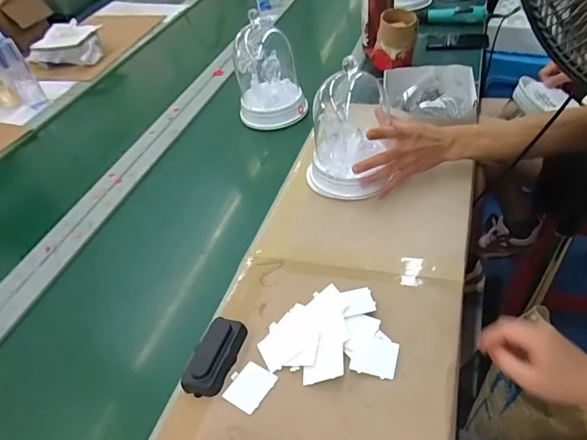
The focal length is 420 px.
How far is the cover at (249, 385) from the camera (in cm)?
51.8
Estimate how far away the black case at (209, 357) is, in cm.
54.1
